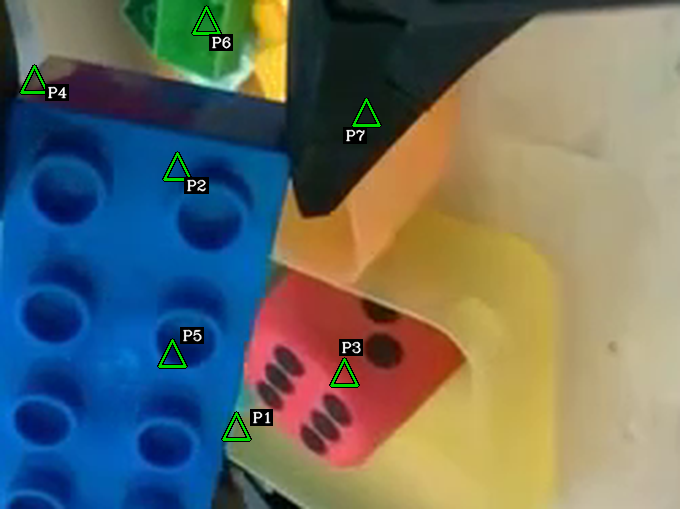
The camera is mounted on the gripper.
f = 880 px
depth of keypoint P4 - 0.10 metres
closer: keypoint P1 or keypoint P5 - keypoint P5
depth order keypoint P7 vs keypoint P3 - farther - keypoint P3
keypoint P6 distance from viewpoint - 0.35 metres
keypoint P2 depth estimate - 0.10 metres
